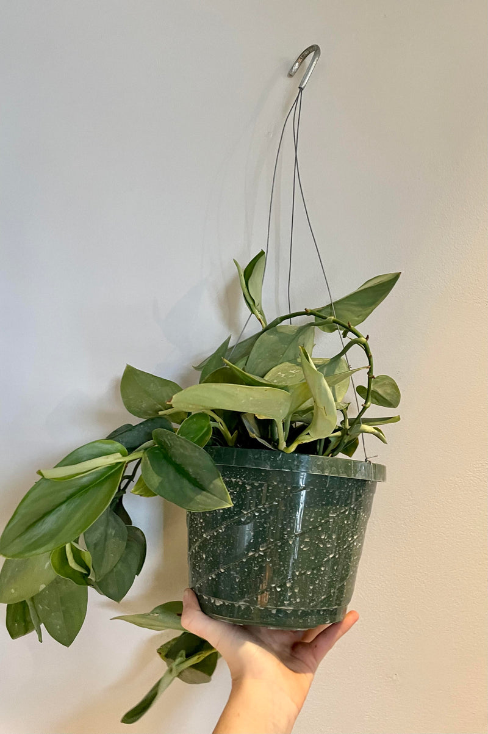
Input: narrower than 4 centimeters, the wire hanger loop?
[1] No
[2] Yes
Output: 2
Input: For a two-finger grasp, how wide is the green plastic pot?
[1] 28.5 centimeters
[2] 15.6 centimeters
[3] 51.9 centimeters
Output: 2
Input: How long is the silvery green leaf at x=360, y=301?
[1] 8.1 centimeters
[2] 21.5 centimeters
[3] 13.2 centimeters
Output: 1
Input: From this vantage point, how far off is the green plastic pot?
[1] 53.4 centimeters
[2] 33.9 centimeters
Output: 1
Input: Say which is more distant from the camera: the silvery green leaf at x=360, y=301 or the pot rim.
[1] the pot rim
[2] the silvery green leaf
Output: 2
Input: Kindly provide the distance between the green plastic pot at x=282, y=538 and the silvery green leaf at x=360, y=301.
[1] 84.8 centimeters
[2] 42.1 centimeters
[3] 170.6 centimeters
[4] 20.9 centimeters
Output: 4
